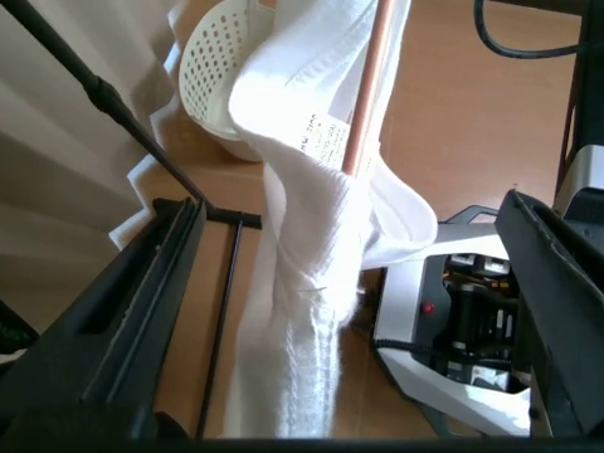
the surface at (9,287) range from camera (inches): 31
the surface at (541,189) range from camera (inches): 53
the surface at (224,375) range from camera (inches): 49
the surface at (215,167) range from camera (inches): 55
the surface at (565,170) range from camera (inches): 18
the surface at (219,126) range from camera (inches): 51
